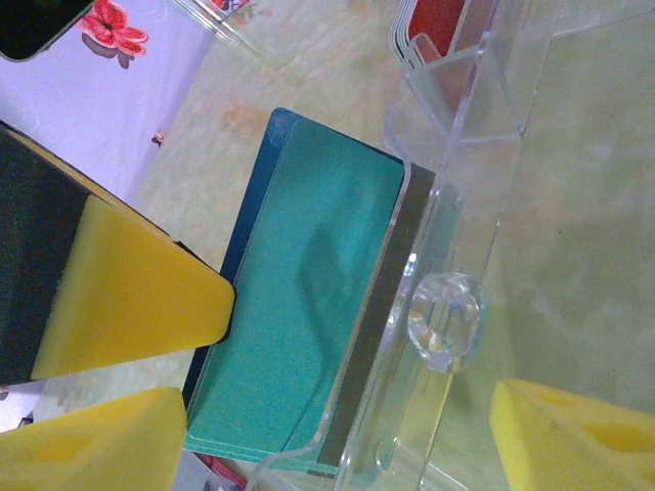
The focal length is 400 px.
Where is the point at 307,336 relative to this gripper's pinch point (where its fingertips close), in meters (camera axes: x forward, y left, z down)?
(0.018, 0.008, -0.011)

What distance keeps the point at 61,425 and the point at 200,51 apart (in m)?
0.766

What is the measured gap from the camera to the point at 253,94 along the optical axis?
0.437 metres

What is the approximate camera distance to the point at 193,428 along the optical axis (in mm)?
103

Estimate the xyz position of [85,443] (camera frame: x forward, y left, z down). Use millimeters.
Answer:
(67, 42, 34)

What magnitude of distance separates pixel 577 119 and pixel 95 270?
0.578 feet

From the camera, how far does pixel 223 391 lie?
0.104 m

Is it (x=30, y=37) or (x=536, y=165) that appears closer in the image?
(x=30, y=37)

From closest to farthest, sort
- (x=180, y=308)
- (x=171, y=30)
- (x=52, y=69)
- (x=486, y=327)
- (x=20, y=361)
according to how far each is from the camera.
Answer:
(x=20, y=361)
(x=180, y=308)
(x=486, y=327)
(x=52, y=69)
(x=171, y=30)

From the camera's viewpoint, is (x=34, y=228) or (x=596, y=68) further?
(x=596, y=68)

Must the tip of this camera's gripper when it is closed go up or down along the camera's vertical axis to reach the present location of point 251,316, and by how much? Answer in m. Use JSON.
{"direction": "up", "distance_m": 0.018}

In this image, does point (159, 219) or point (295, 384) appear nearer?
point (295, 384)

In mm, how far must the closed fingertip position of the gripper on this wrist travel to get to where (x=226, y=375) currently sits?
31

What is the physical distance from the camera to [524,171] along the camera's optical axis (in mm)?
167

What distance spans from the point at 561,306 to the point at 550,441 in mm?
81

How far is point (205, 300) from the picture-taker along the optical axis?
0.309ft

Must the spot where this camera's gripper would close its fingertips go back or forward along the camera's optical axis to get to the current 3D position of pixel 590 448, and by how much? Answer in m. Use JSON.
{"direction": "back", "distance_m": 0.032}

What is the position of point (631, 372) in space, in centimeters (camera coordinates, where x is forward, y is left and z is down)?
(11.7, -8.9, 3.8)

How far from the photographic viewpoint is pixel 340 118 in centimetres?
28.8

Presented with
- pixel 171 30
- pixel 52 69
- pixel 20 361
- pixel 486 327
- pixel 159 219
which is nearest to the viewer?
pixel 20 361

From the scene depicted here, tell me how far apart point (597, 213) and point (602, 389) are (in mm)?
60

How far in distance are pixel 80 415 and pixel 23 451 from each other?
0.011 m

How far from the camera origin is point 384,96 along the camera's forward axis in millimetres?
260

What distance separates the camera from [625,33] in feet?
0.520

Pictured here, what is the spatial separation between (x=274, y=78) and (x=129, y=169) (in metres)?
0.382

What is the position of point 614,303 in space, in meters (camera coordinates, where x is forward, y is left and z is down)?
(0.126, -0.091, 0.018)

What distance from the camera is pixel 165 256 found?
0.279 ft
